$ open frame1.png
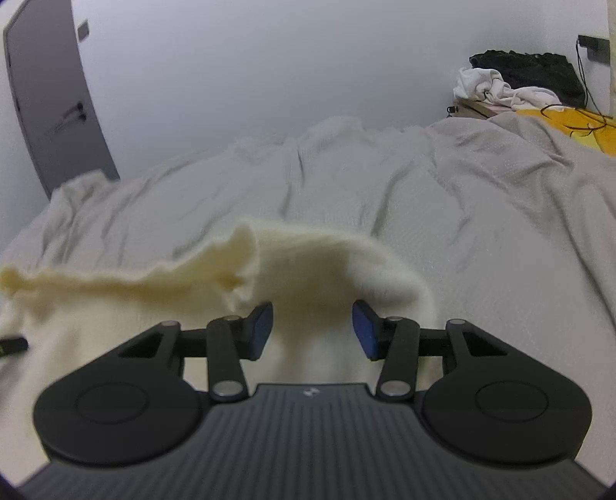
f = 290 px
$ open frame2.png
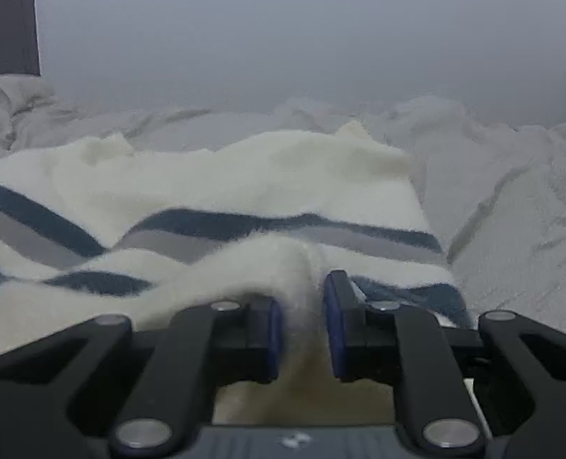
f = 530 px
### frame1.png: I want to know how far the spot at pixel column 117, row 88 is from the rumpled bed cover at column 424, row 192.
Roughly 139.1 cm

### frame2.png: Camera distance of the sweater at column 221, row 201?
Roughly 41.0 cm

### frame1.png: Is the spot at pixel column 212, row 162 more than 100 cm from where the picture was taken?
Nope

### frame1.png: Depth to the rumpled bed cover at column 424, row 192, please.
Roughly 32.0 cm

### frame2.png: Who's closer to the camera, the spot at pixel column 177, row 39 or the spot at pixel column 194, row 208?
The spot at pixel column 194, row 208

